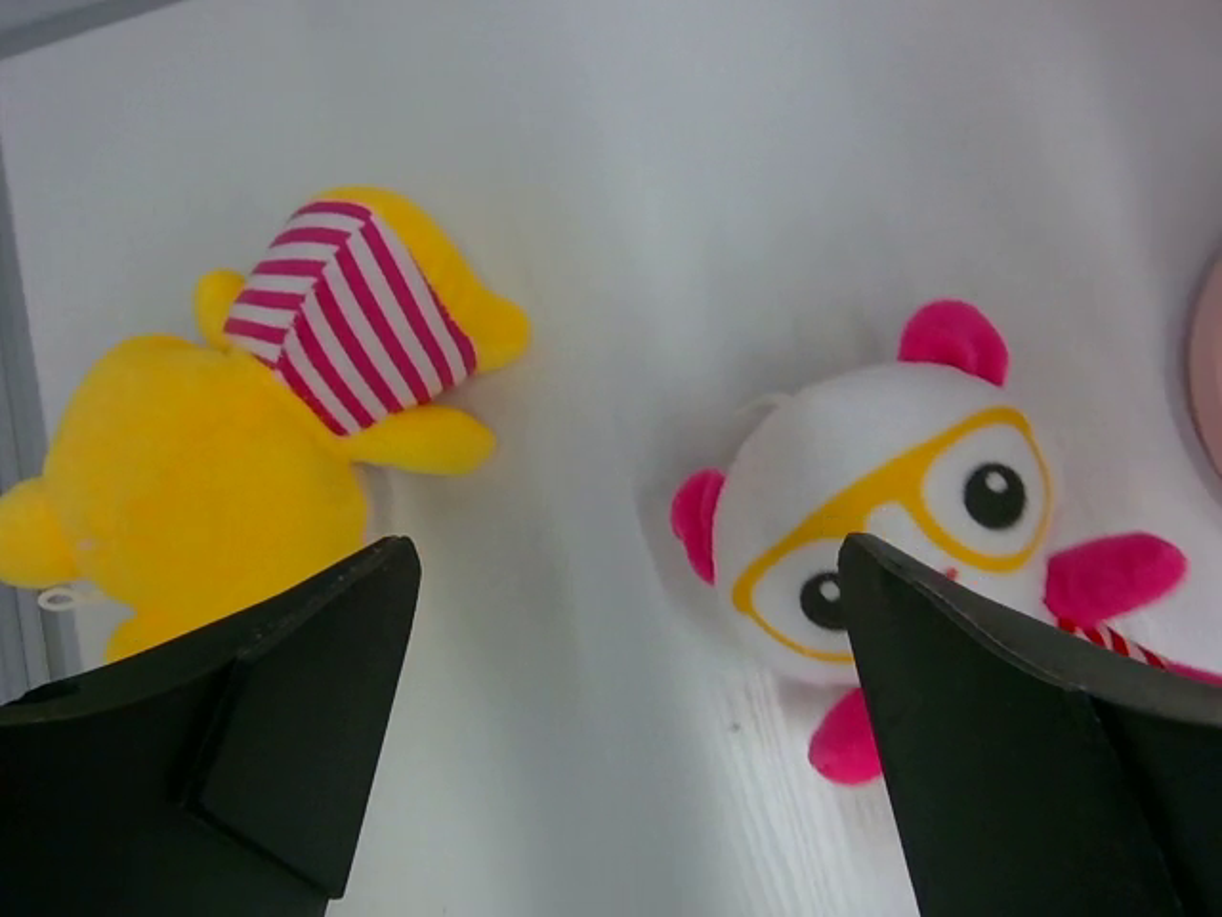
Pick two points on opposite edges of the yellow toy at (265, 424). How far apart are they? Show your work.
Physical span ≈ 18.9 cm
Edge pixels: (35, 587), (474, 277)
Apparent span = √((474 - 35)² + (587 - 277)²) = 537 px
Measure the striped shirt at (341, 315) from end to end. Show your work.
Physical span ≈ 7.5 cm
Edge pixels: (271, 246), (427, 401)
Apparent span = √((427 - 271)² + (401 - 246)²) = 220 px
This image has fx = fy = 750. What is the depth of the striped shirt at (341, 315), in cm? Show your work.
Distance from the camera = focal length × physical span / apparent span = 750 × 7.5 / 220 = 25.6 cm
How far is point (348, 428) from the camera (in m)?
0.265
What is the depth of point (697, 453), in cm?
30.8
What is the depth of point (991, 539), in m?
0.211
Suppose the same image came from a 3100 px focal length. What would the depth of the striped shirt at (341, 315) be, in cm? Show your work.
Distance from the camera = focal length × physical span / apparent span = 3100 × 7.5 / 220 = 105.7 cm
